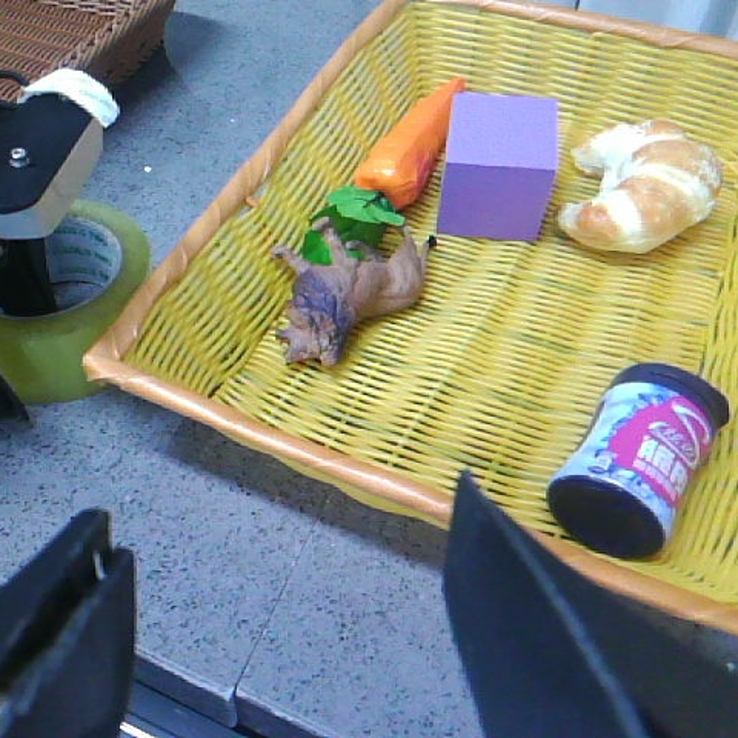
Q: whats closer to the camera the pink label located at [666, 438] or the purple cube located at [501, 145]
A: the pink label
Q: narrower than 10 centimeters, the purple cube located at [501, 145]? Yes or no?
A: yes
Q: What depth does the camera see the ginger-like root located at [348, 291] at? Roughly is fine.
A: 15 inches
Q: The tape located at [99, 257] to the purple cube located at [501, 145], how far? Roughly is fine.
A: 9 inches
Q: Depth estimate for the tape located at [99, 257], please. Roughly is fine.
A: 17 inches
